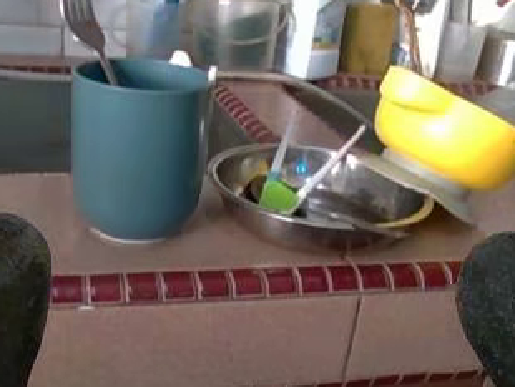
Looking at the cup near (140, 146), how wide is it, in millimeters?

75 millimeters

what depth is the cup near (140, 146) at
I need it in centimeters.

It's roughly 35.3 centimeters from the lens.

